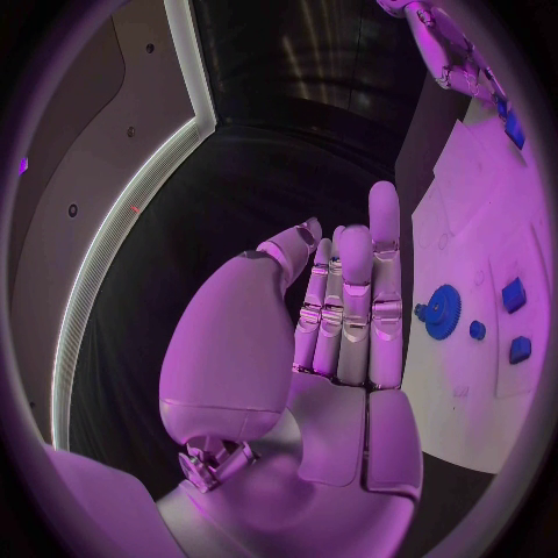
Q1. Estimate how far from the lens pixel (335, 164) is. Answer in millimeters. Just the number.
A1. 780

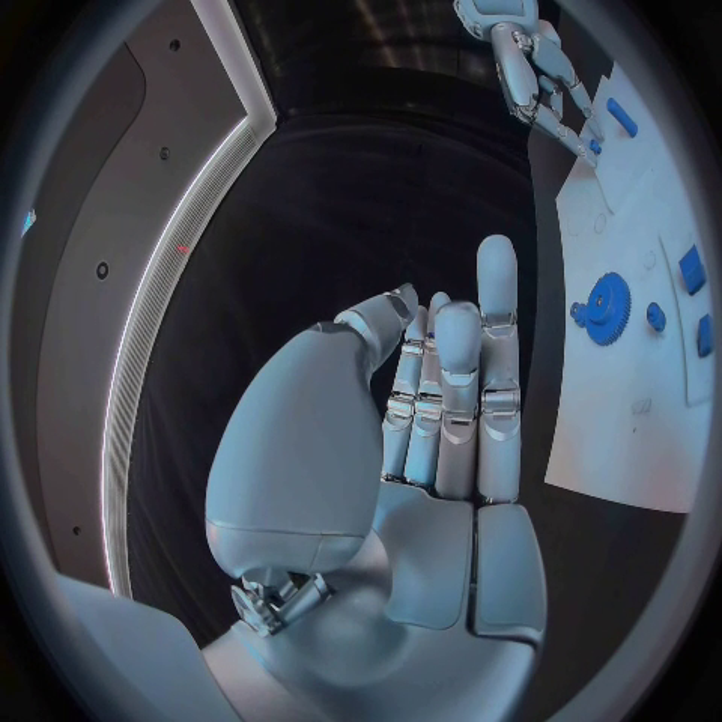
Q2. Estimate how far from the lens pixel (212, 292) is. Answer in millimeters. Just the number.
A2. 820

